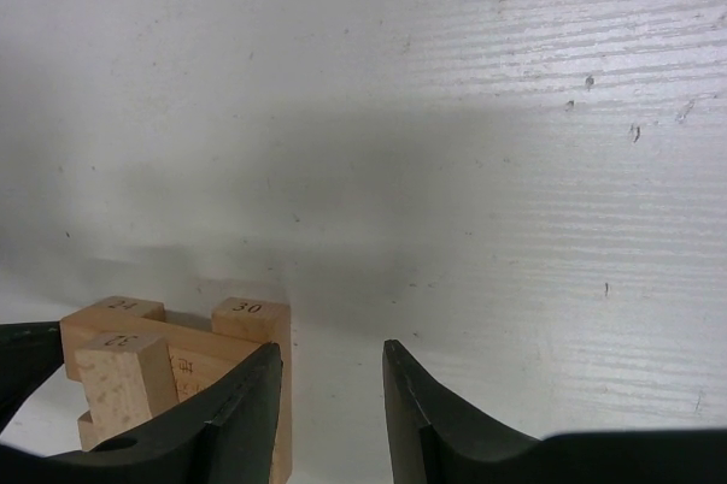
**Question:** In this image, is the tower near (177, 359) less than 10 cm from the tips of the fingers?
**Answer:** yes

